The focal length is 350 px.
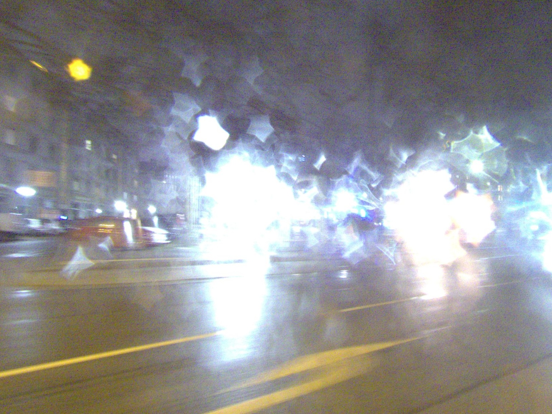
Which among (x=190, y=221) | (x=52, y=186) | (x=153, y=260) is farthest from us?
(x=190, y=221)

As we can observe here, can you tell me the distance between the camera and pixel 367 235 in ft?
76.0

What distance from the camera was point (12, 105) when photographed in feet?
113

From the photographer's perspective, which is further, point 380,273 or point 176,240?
point 176,240

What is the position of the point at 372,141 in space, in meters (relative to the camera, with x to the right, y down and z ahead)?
(5.02, -3.28, 18.24)

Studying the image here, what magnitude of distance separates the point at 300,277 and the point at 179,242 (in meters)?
6.23

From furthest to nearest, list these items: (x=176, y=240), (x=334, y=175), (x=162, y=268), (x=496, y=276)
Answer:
(x=334, y=175) > (x=176, y=240) > (x=162, y=268) > (x=496, y=276)

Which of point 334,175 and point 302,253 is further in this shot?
point 334,175

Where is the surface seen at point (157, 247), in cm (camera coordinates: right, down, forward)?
(-477, 157, 1437)

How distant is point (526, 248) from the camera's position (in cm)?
1829

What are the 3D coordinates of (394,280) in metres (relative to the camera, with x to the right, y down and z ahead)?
(2.86, 1.69, 8.42)

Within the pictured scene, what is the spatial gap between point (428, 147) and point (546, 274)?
2666 cm

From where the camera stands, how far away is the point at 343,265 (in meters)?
11.5

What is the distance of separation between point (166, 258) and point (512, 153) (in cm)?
3581

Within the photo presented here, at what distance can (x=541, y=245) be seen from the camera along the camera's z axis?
19.8 metres

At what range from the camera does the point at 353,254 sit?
15508mm

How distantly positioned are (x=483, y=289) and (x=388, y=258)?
669cm

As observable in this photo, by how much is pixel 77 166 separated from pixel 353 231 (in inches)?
1472

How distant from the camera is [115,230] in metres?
15.2

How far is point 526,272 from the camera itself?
9156mm

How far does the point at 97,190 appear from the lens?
55867 mm

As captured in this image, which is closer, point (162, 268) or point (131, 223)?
point (162, 268)

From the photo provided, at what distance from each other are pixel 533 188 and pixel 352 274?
30.8 metres
